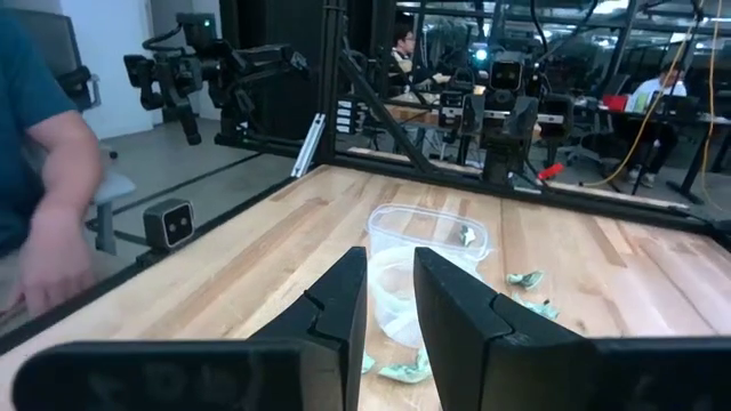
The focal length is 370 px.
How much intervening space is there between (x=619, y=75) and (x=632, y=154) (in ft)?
2.768

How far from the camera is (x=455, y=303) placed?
7.4 centimetres

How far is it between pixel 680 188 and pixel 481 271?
3.812 m

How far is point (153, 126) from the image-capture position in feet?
13.481

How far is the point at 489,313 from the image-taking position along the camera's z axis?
0.221ft

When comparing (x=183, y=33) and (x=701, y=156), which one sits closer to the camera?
(x=183, y=33)

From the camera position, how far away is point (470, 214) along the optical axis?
24.37 inches

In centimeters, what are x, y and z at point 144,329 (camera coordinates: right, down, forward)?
(-18.5, 10.6, 31.1)

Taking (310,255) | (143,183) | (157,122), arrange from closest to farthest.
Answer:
(310,255), (143,183), (157,122)

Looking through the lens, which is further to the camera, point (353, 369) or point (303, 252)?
point (303, 252)

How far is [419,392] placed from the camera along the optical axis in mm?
280

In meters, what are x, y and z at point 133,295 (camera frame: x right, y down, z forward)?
(-0.219, 0.087, 0.350)

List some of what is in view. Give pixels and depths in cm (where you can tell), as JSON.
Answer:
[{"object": "person", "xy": [47, 160]}, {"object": "cup", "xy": [428, 233], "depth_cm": 53.5}]

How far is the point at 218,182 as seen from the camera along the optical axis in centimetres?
290.7

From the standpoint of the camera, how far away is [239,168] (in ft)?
10.781

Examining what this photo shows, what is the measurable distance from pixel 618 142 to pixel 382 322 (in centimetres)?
379.5

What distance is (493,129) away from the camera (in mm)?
565

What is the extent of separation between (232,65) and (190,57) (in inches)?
4.38
